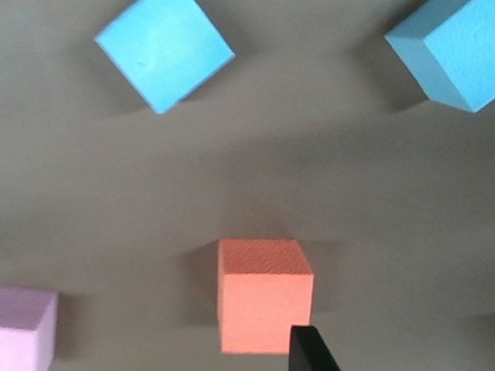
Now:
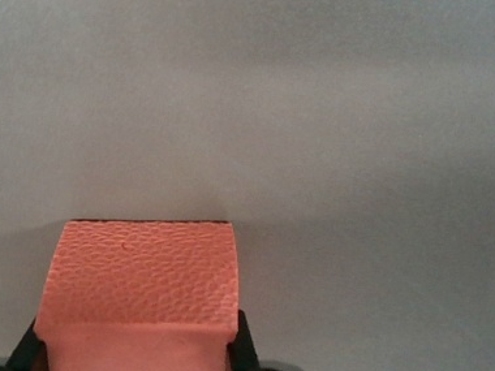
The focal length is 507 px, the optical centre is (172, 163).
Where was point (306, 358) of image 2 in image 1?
[336, 301]
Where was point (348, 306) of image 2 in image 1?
[352, 270]
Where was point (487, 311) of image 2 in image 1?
[421, 264]
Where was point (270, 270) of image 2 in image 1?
[311, 257]
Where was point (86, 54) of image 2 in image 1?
[218, 170]
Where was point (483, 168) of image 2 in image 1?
[402, 196]
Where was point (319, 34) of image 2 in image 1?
[317, 149]
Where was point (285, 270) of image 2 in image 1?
[318, 256]
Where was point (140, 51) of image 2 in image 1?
[241, 166]
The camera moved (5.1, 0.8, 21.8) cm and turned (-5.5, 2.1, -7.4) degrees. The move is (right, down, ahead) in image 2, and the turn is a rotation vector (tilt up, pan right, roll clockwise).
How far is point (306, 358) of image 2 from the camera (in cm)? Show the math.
Same point in image 1: (336, 301)
Lens distortion: small
Without the rotation = (336, 301) rotated by (5.5, -2.1, 7.4) degrees = (297, 267)
Parallax in y = 267 - 358 = -91 px
Pixels from centre = 267 - 163 = 104 px
Depth = (focal length · move down - pixels from centre · move ahead) / parallax = (507 · 0.8 - 104 · 21.8) / (-91) = (405.6 - 2267.2) / (-91) = -1861.6 / (-91) = 20.5 cm
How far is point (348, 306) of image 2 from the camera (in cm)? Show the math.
Same point in image 1: (352, 270)
Lens distortion: small
Without the rotation = (352, 270) rotated by (5.5, -2.1, 7.4) degrees = (317, 240)
Parallax in y = 240 - 306 = -66 px
Pixels from centre = 240 - 163 = 77 px
Depth = (focal length · move down - pixels from centre · move ahead) / parallax = (507 · 0.8 - 77 · 21.8) / (-66) = (405.6 - 1678.6) / (-66) = -1273 / (-66) = 19.3 cm
